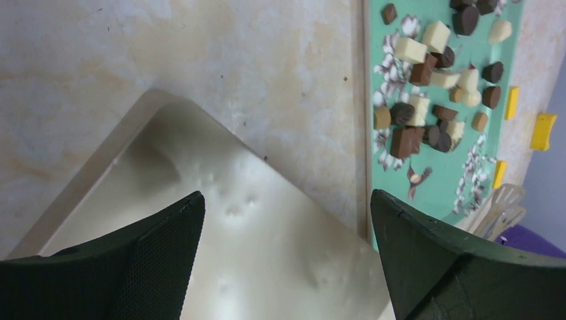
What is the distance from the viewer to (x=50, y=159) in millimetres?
181

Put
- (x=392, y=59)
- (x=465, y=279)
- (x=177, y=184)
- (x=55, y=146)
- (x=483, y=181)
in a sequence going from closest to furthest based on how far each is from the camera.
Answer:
1. (x=465, y=279)
2. (x=177, y=184)
3. (x=55, y=146)
4. (x=392, y=59)
5. (x=483, y=181)

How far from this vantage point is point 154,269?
93 millimetres

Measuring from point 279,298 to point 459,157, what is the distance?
0.375 m

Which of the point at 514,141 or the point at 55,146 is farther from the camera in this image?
the point at 514,141

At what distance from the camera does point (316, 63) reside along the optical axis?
268mm

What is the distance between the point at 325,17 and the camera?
0.260 meters

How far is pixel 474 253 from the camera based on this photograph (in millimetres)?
70

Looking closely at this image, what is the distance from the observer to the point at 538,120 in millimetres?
596

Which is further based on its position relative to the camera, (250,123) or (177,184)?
(250,123)

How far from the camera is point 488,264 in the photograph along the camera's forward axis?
2.44 inches

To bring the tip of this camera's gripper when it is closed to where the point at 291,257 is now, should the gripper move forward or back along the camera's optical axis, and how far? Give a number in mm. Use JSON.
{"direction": "forward", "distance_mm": 76}

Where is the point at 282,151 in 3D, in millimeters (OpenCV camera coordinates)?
(-5, -9, 276)

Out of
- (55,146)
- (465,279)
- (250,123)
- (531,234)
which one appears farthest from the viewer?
(531,234)

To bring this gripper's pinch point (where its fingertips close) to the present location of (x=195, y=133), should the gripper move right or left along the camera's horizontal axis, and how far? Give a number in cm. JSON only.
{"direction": "left", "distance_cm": 5.0}

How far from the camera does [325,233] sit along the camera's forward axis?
23.9cm

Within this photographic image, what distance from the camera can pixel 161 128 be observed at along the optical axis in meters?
0.147

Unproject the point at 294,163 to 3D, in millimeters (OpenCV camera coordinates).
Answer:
(7, 3, 287)

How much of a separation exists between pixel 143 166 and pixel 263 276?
4.74 inches

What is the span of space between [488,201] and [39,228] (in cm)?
69.0

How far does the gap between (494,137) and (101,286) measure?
0.579 meters

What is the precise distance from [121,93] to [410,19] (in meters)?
0.294

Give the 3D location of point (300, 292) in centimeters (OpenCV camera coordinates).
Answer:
(1.0, 11.2, 24.2)

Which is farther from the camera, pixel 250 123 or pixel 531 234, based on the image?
pixel 531 234

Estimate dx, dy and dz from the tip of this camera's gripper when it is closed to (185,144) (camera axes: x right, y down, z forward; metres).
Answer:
(-0.055, -0.028, 0.007)

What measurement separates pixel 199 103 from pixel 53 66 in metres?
0.089

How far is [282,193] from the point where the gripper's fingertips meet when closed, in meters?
0.053
